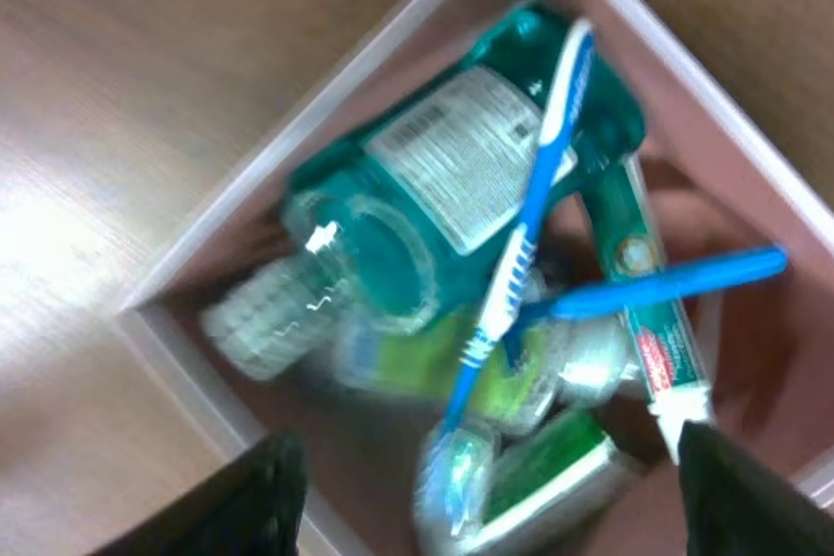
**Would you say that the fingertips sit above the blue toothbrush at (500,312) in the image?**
No.

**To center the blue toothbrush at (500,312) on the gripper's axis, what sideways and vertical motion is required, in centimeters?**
Shift 0.7 centimeters to the right and 2.2 centimeters down.

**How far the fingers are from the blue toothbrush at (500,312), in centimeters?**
It's 9.2 centimeters.

